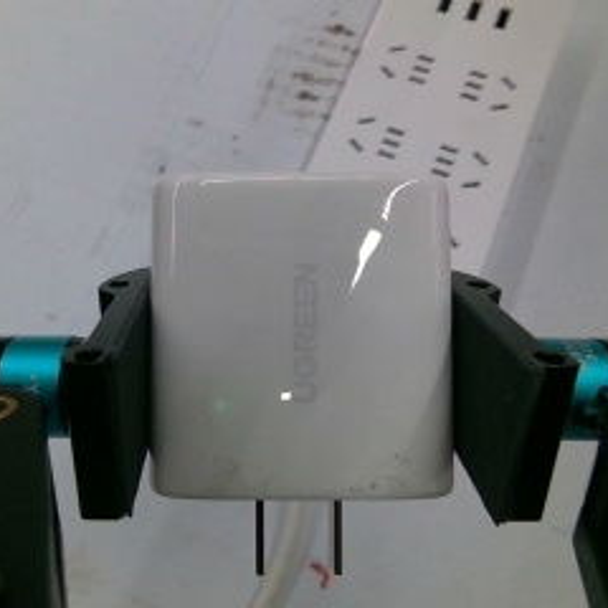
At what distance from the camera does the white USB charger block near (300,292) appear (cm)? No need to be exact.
Looks like 9cm.
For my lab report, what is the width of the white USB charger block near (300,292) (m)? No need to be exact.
I'd say 0.05m.
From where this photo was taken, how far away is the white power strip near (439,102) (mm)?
I'd estimate 254mm.
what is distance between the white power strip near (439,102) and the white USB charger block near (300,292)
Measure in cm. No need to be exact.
I'd say 20cm.
